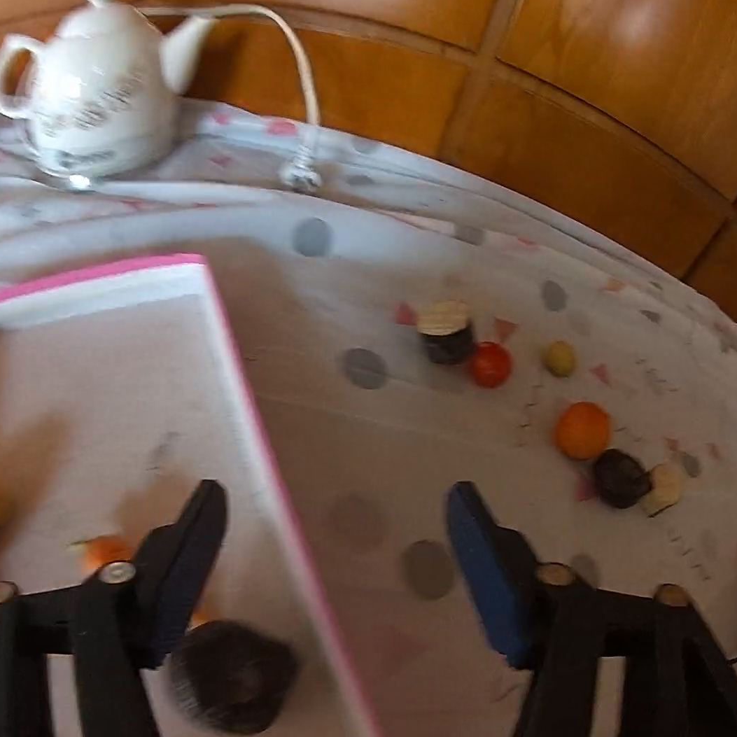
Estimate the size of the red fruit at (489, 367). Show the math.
Real span ≈ 3.1 cm
Edges: (480, 387), (501, 344)
Apparent span = √((501 - 480)² + (387 - 344)²) = 48 px
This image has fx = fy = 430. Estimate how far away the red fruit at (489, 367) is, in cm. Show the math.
Distance = focal length · real span / apparent span = 430 · 3.1 / 48 = 27.8 cm
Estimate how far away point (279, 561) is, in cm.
17.6
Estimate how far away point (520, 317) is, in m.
0.33
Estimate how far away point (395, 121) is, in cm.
40.2
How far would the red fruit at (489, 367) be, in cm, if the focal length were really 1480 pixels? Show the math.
Distance = focal length · real span / apparent span = 1480 · 3.1 / 48 = 95.6 cm
